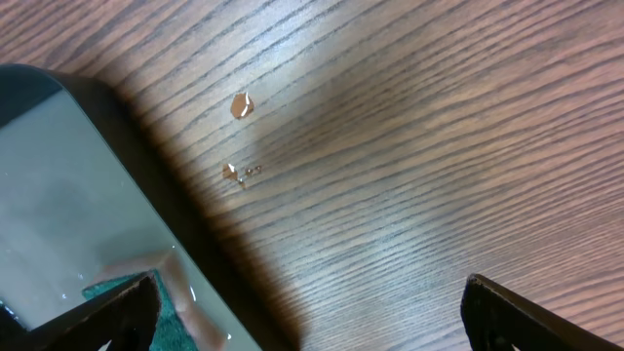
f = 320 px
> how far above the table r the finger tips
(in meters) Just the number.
0.106
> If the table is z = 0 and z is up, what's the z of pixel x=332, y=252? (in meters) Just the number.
0.000
